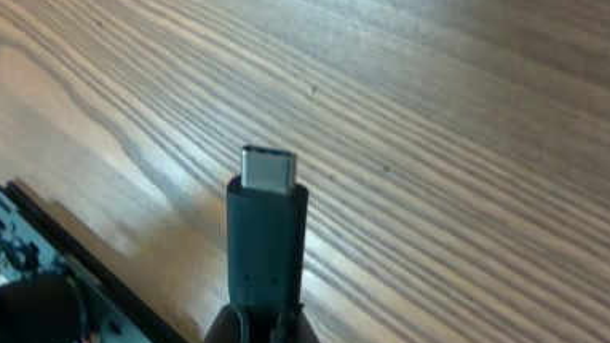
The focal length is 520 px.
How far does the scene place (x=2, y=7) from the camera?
0.459 meters

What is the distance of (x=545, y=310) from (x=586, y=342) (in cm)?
2.1

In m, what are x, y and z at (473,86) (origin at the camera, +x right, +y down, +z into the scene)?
(0.084, -0.043, 0.266)

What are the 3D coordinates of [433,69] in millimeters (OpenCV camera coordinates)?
(67, -54, 275)

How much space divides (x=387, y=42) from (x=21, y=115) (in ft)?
1.171

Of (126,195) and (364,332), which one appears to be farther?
(126,195)

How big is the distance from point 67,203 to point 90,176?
42 millimetres

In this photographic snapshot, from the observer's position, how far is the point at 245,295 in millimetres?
89

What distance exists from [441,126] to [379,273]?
0.091 metres

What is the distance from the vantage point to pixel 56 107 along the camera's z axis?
43.4 cm

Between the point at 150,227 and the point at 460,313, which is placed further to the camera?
the point at 150,227

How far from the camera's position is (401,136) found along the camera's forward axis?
0.287 metres

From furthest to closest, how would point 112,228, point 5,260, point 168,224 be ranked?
1. point 5,260
2. point 112,228
3. point 168,224

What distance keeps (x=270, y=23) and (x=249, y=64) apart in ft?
0.098

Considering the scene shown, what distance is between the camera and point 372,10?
286 mm

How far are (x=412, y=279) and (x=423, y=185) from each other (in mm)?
53

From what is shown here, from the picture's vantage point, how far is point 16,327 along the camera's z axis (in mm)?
345

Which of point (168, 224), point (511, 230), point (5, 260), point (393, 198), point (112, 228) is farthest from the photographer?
point (5, 260)

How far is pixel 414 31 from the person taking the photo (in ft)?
0.907

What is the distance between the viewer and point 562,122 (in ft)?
0.817

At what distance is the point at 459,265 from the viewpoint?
28.2 cm

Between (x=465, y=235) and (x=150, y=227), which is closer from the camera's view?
(x=465, y=235)

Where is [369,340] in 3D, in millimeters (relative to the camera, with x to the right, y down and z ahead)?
(37, 98, 313)
